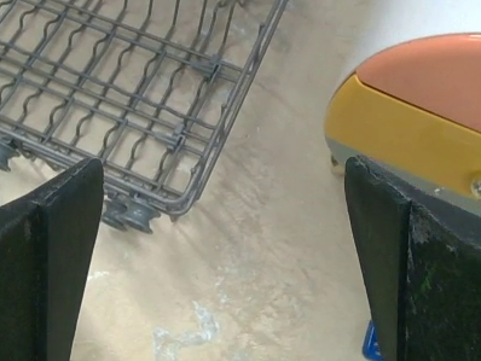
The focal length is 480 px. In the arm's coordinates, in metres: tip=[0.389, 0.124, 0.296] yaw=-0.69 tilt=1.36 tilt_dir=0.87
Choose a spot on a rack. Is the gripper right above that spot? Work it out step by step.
Rack: at (135, 36)
Spot straight below the gripper: (207, 282)
Error right in the image ~ -0.080 m
Error up in the image ~ 0.245 m
Image right, in the arm's axes = (cos(yaw), sin(yaw)) = (cos(-0.69), sin(-0.69)) = (0.771, -0.637)
Image up, in the arm's axes = (-sin(yaw), cos(yaw)) = (0.637, 0.771)
Move = error right * image right + error up * image up = -0.080 * (0.771, -0.637) + 0.245 * (0.637, 0.771) = (0.094, 0.240) m
Goal = tip + move = (0.389, 0.124) + (0.094, 0.240) = (0.483, 0.364) m
Length of the move = sqrt(0.094**2 + 0.240**2) = 0.258 m
Lined up (within 0.02 m)? 0.258 >= 0.02, so no
